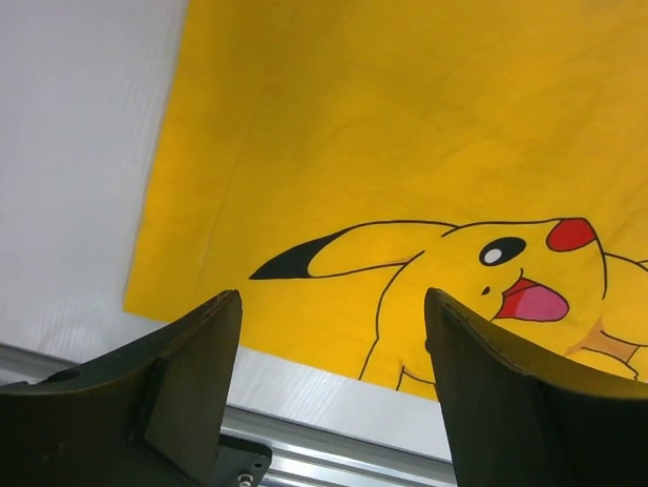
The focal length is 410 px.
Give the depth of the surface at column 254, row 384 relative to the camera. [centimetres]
Approximately 32.0 centimetres.
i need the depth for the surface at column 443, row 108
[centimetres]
Roughly 21.6 centimetres.
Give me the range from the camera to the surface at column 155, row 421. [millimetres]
That's 79 millimetres.
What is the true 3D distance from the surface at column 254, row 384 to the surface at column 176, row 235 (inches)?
I get 5.5 inches.
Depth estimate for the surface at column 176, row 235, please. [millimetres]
It's 251 millimetres away.
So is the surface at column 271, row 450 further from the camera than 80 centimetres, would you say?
no
